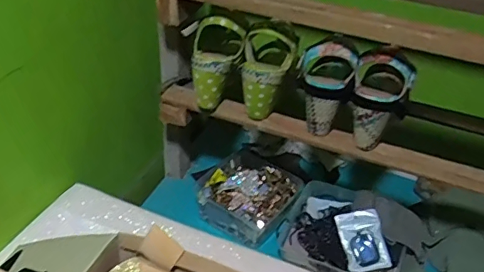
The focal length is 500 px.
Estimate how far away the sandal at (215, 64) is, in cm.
77.6
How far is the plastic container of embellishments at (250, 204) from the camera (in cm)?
95.1
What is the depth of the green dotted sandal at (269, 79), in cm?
76.4
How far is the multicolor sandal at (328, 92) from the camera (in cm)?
73.6
